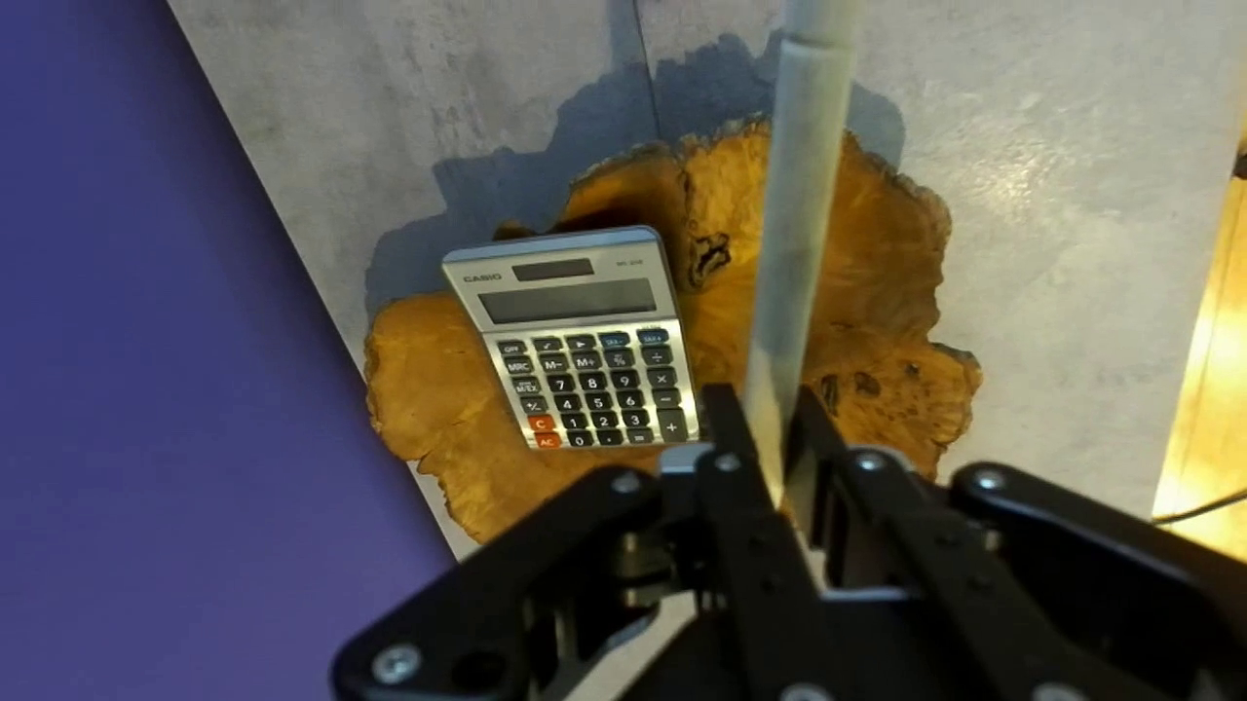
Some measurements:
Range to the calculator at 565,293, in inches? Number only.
12.4
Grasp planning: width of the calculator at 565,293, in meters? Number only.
0.096
